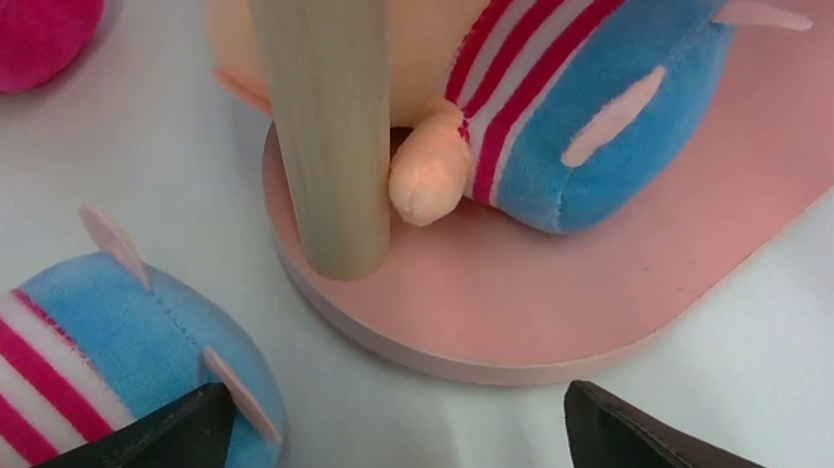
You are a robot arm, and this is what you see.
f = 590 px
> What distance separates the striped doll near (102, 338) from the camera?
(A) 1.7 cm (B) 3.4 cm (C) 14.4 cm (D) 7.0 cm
(C) 14.4 cm
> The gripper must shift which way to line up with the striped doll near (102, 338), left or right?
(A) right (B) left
(B) left
